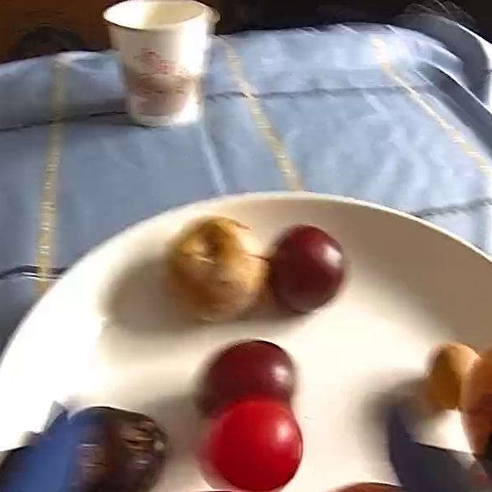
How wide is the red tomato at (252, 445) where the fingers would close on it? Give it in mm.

About 31 millimeters.

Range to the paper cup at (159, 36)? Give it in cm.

The camera is 31.0 centimeters from the paper cup at (159, 36).

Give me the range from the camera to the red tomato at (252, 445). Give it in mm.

It's roughly 150 millimeters from the lens.

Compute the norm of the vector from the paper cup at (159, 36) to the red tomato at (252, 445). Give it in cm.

It's about 26.9 centimeters.

